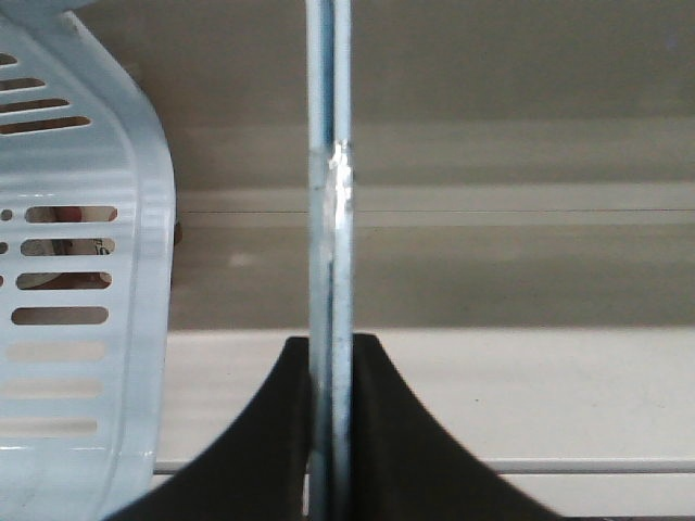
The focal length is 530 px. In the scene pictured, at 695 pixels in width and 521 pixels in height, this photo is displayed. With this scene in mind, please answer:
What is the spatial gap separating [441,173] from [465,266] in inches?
4.47

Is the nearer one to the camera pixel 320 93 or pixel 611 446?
pixel 320 93

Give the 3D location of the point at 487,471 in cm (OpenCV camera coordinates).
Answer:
(1.9, 2.9, 6.7)

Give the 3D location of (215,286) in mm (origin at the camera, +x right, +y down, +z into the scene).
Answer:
(-112, 45, 509)

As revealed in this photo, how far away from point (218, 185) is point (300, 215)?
0.09m

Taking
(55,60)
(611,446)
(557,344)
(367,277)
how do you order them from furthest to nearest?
(367,277) → (557,344) → (611,446) → (55,60)

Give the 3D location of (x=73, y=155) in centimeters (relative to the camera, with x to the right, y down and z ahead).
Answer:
(-13.8, -4.4, 28.8)

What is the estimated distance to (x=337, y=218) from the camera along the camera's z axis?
0.10 metres

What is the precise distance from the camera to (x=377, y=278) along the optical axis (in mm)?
519

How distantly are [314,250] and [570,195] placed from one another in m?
0.58

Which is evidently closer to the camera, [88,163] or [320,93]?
[320,93]

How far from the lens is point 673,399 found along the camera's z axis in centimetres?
37.1

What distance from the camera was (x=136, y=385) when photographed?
25.9cm

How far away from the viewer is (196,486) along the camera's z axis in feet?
0.22

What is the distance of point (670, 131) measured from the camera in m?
0.58

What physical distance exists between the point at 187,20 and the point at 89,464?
396 mm

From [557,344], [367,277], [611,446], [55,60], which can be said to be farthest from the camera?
[367,277]

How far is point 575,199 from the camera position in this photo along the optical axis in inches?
24.48

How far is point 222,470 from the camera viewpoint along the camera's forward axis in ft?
0.23

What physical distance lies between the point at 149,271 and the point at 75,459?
96mm

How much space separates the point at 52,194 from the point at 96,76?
0.08 meters

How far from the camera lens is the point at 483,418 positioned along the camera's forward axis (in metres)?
0.36

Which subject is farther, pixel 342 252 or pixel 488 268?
pixel 488 268
